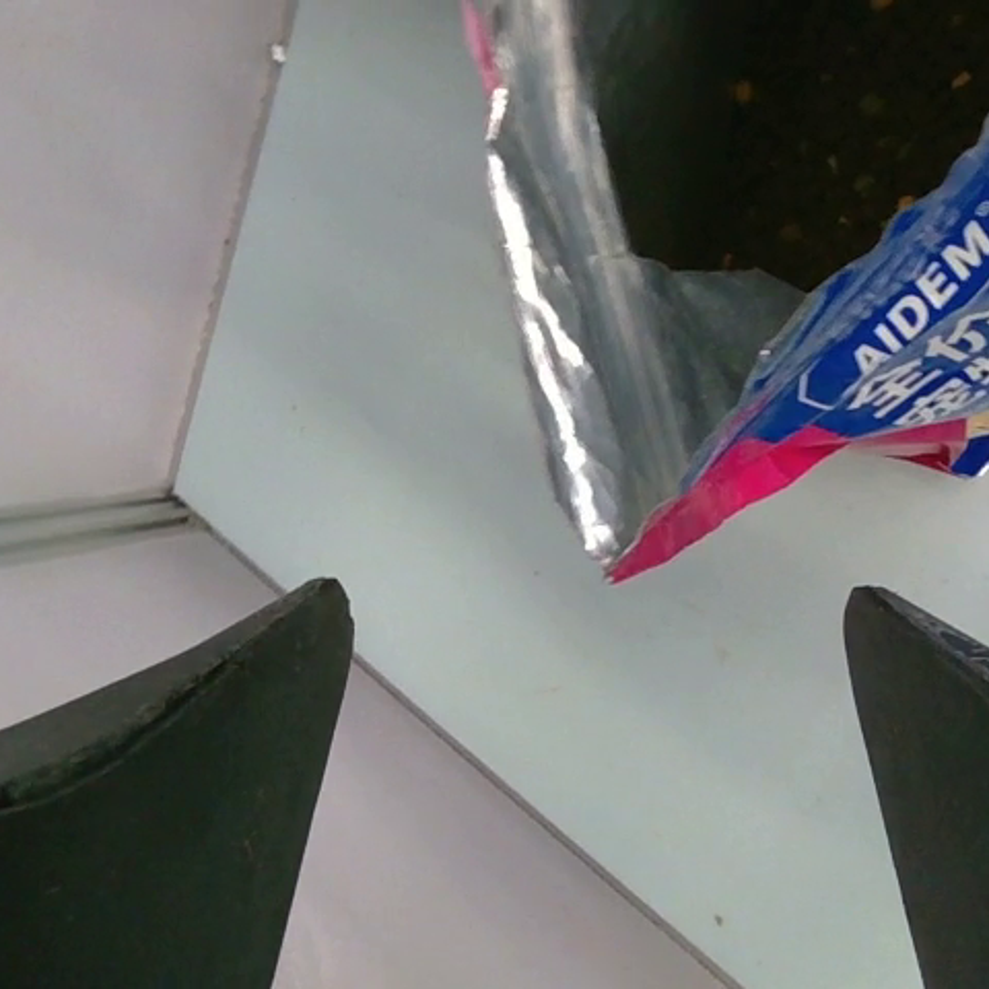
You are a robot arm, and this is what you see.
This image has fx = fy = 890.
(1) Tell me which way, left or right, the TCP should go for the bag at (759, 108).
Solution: Right.
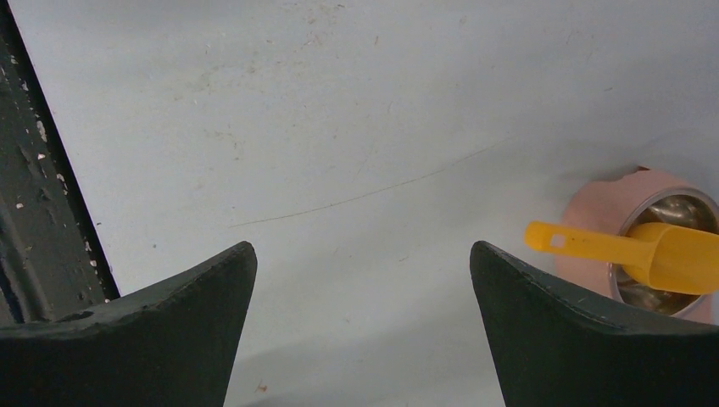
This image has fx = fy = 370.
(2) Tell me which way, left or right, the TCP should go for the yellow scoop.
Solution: Right.
